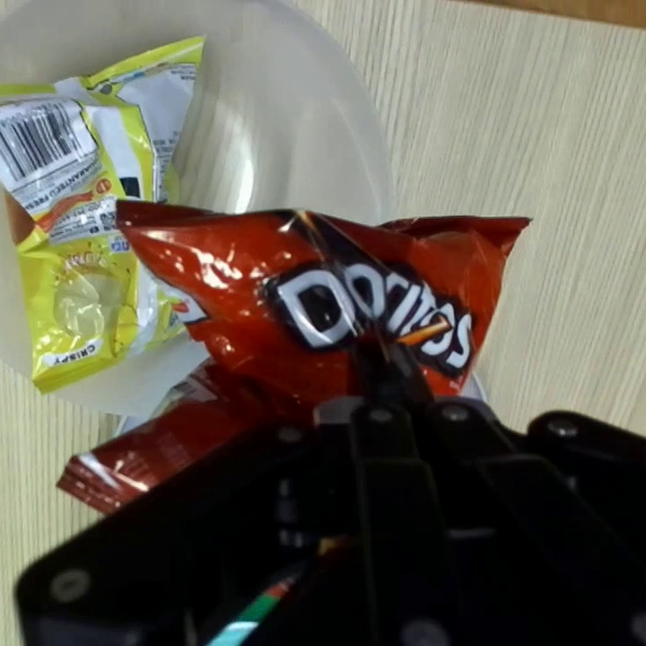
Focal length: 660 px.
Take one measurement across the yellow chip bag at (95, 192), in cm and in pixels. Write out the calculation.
True size ≈ 13.4 cm
Edge pixels: (72, 77), (129, 356)
Size in the image = √((129 − 72)² + (356 − 77)²) = 285 px
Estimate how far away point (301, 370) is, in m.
0.17
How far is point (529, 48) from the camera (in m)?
0.37
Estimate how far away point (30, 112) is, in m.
0.27
